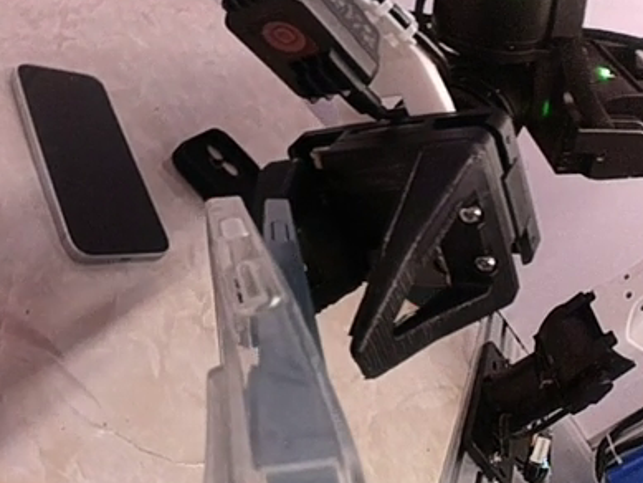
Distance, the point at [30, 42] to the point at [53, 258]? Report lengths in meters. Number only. 0.187
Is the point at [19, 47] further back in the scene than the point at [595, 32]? Yep
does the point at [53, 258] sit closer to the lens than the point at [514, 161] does Nope
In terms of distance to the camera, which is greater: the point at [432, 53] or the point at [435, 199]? point at [432, 53]
